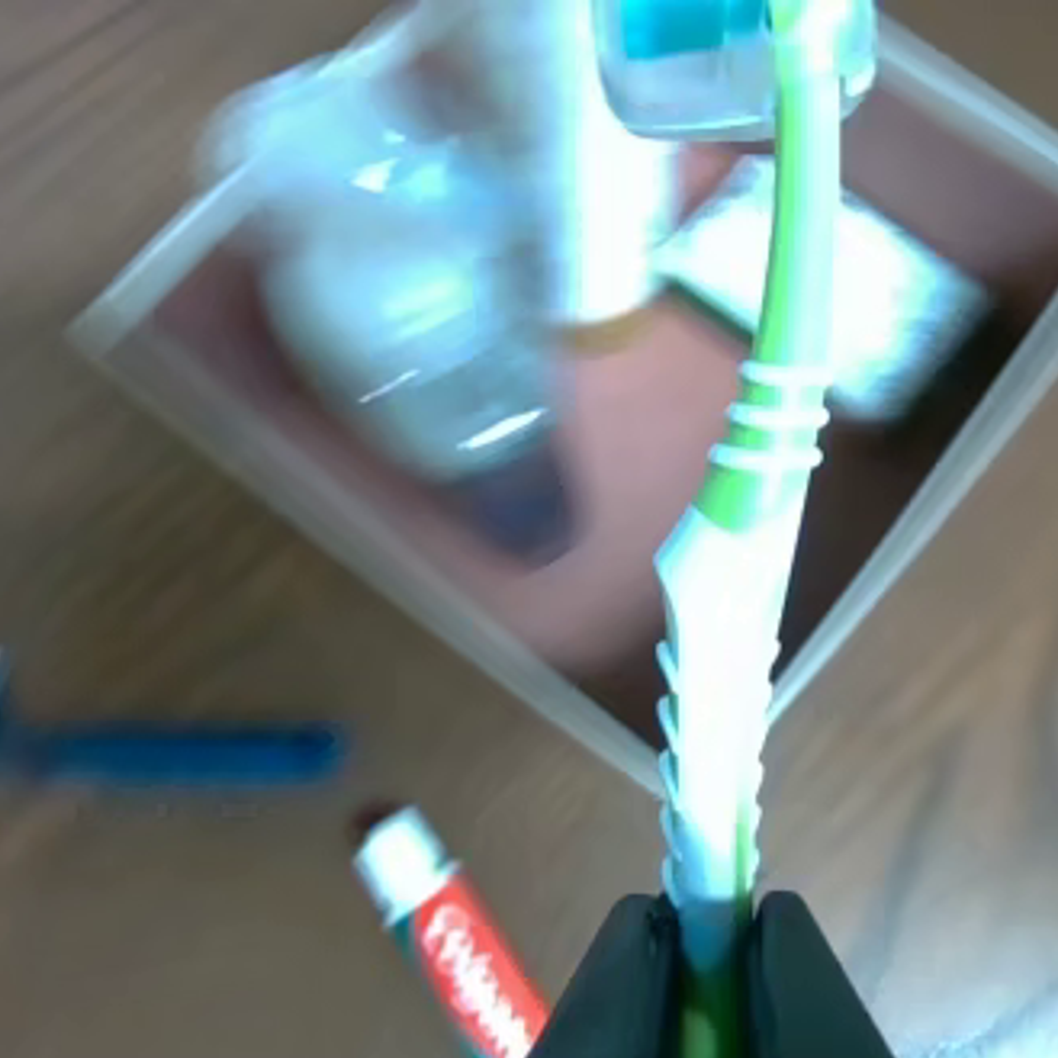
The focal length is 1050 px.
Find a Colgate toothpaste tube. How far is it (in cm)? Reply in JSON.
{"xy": [432, 911], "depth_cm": 30.5}
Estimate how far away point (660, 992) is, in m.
0.080
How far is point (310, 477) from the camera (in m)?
0.342
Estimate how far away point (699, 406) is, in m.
0.350
